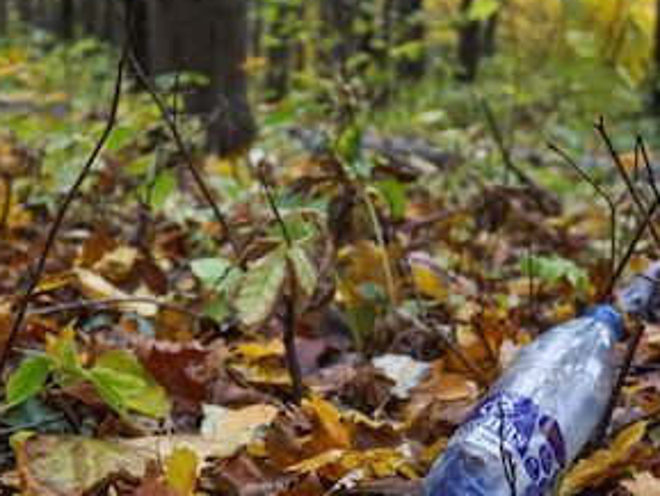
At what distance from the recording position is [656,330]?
2.48 metres

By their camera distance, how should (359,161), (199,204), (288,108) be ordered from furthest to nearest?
(199,204), (288,108), (359,161)

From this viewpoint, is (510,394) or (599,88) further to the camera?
(599,88)

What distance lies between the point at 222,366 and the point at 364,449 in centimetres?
39

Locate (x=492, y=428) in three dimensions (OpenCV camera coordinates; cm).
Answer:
(23, 26, 148)

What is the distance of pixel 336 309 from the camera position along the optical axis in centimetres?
253

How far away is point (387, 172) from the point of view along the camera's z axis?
247 centimetres

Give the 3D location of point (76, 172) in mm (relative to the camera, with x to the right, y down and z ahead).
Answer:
(-768, -228, 2996)

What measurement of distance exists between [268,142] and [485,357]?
3218 mm

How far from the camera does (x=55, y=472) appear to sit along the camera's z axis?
1467 mm

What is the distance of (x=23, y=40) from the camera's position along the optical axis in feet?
43.0

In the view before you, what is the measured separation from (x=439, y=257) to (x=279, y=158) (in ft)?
4.60

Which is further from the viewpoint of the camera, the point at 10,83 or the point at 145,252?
the point at 10,83

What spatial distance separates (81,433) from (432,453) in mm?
575

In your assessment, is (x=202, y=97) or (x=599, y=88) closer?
(x=202, y=97)

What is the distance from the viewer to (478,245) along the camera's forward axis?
11.2 feet

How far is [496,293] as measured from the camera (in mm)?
2854

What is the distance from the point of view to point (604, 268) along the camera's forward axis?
9.69 feet

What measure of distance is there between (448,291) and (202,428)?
45.6 inches

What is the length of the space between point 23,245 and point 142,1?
19.4ft

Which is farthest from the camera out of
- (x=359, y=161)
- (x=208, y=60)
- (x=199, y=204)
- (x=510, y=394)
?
(x=208, y=60)

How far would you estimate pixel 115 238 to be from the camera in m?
3.04

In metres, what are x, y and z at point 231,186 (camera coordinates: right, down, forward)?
(-0.31, -0.19, 3.11)
